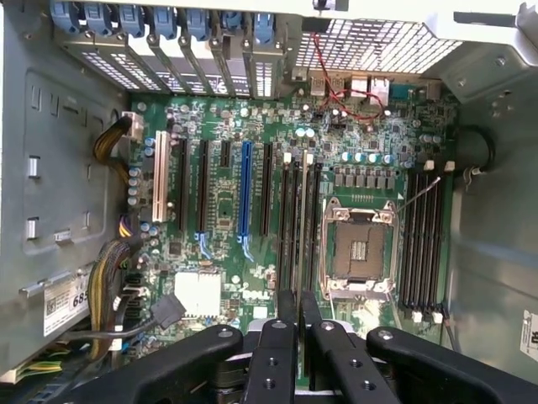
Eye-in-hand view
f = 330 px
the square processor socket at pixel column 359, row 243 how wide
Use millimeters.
Roughly 49 millimeters
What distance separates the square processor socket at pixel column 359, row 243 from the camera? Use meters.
Roughly 0.328 meters
